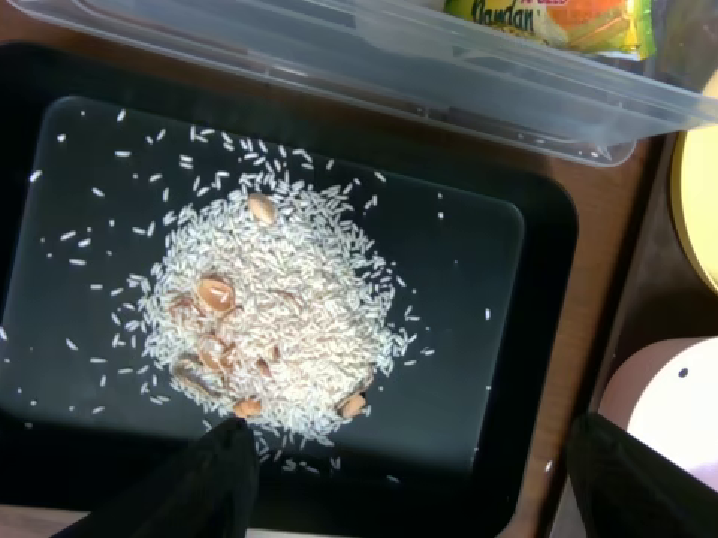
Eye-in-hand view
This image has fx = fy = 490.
For alignment with the black tray at pixel <60, 465>, would you move the gripper left or right? Left
how much further forward from the jaw tips to the black tray at pixel <60, 465>
Report lengths in cm. 9.4 cm
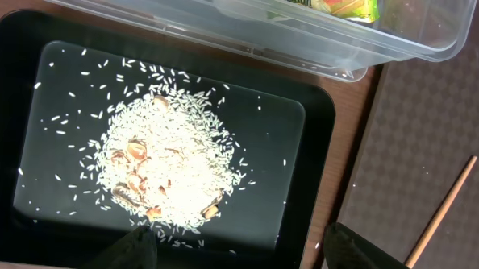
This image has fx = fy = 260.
For alignment with the black tray at pixel <55, 242>, would you move the gripper left or right? Left
how much further forward from the jaw tips to the black tray at pixel <55, 242>
Report lengths in cm. 9.7 cm
